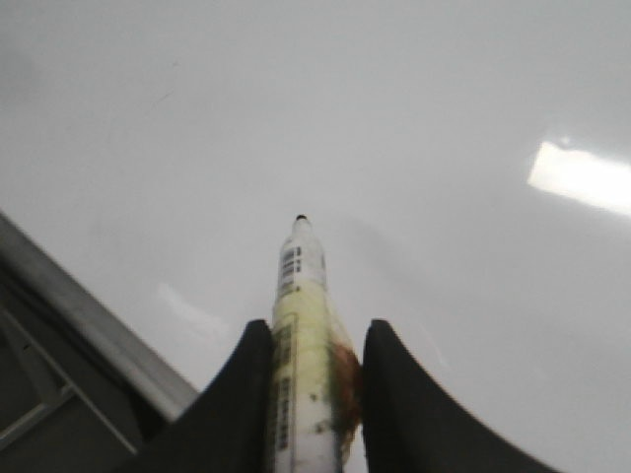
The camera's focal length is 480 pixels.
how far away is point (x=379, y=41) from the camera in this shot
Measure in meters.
Roughly 0.277 meters.
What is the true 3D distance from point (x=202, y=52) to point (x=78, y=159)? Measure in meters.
Best guess: 0.112 meters.
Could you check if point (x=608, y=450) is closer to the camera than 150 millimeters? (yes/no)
no
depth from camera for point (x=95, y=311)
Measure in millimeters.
Roughly 285 millimeters from the viewpoint.
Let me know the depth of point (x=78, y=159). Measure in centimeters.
33.2 centimeters or so.
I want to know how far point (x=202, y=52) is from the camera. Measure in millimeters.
I'd say 322 millimeters.
